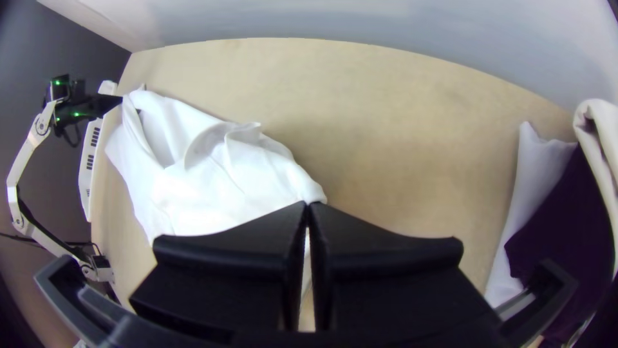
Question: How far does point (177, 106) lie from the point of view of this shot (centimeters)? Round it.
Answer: ~29 cm.

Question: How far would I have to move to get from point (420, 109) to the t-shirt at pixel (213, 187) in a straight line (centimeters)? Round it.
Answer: ~22 cm.

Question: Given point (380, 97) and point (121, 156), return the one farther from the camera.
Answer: Point (121, 156).

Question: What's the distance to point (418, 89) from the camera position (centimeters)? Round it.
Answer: ~19 cm.

